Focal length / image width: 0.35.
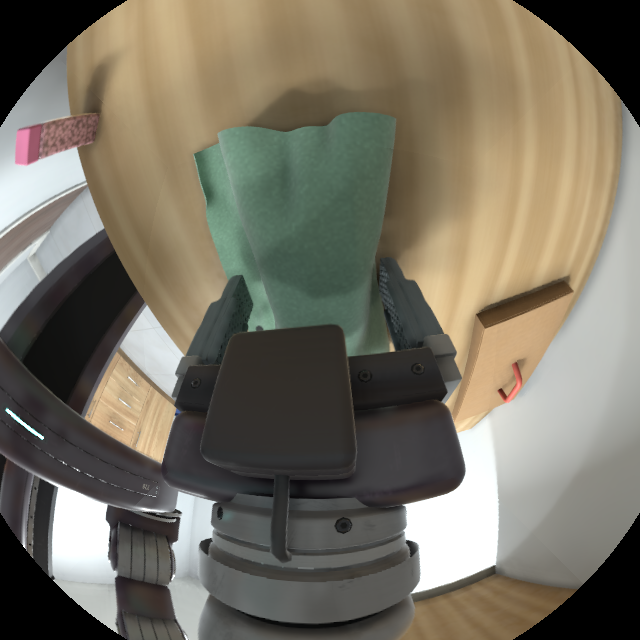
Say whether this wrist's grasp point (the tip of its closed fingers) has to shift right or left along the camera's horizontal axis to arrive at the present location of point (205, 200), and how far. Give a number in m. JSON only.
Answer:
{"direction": "left", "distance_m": 0.069}

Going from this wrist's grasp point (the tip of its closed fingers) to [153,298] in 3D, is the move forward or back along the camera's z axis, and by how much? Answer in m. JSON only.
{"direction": "forward", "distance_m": 0.027}

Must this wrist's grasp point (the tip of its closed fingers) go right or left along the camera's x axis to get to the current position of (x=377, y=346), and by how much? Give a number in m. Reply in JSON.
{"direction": "right", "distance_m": 0.047}

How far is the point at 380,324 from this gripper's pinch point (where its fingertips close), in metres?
0.059

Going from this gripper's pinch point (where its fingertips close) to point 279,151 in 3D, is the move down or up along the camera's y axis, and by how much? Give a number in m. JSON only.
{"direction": "up", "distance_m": 0.040}

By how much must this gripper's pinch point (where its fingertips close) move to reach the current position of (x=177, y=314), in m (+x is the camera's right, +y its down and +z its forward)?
(-0.140, 0.021, 0.043)

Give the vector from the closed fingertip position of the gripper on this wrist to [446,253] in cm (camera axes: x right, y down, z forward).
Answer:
(10.7, -2.7, 0.0)

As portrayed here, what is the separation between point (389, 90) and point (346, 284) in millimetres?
125

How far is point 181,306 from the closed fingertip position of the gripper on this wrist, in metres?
0.136

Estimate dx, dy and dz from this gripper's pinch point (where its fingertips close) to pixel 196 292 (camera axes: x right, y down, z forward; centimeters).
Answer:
(-10.6, 0.2, 2.5)

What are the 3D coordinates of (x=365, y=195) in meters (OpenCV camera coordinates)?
(0.016, -0.045, 0.071)

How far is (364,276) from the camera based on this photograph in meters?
0.094

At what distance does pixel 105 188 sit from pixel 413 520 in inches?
72.82

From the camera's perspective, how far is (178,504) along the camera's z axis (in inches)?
78.16

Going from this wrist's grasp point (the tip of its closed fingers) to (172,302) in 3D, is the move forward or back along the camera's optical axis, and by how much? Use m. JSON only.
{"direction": "forward", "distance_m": 0.032}

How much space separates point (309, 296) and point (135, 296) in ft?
1.839

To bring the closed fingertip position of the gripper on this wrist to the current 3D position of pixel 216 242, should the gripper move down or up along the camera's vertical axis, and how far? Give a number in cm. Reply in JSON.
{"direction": "up", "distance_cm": 3.0}

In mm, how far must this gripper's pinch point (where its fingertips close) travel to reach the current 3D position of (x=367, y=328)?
50

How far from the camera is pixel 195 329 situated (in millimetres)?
214

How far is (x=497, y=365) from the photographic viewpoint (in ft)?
0.773
